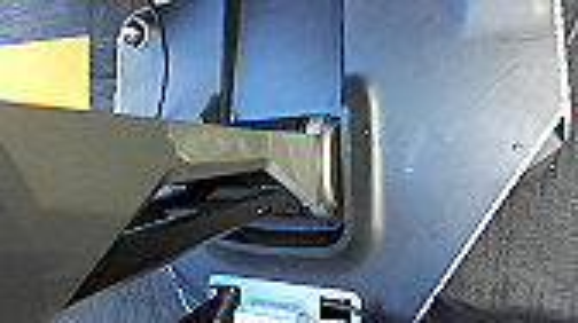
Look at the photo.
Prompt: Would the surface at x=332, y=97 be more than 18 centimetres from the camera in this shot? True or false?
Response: true

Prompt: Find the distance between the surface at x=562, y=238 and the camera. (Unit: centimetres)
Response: Approximately 53.1 centimetres.

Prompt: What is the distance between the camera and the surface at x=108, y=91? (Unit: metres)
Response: 0.926 metres, roughly.

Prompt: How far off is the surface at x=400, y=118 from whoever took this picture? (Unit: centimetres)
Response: Roughly 37.6 centimetres.

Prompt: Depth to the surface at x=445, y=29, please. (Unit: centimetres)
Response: About 36.1 centimetres.

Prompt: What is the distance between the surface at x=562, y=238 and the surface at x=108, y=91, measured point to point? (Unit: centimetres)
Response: It comes to 116.5 centimetres.

